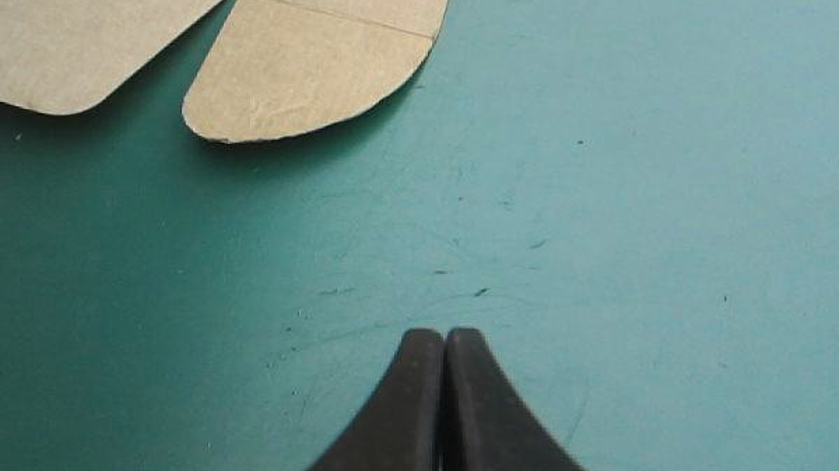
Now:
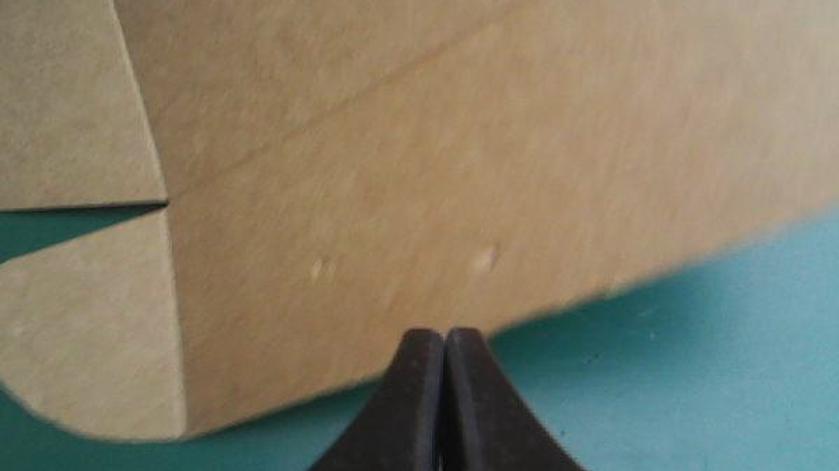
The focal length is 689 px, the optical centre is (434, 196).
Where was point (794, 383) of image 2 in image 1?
[669, 306]
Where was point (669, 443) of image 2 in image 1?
[553, 369]
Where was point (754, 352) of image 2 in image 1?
[633, 279]
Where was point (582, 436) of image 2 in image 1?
hidden
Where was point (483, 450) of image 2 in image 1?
on the gripper
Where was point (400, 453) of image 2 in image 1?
on the gripper
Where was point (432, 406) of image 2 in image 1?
on the gripper
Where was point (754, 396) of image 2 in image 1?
[632, 320]
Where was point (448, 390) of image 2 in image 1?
on the gripper
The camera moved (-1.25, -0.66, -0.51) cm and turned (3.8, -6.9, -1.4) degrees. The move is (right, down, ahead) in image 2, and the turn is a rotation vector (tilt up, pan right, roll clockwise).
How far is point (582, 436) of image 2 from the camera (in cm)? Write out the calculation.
Same point in image 1: hidden, so can't triangulate
Estimated depth ≈ 27.3 cm
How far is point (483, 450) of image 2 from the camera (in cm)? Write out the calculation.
Same point in image 1: it moves with the camera, so can't triangulate
Estimated depth ≈ 8.1 cm
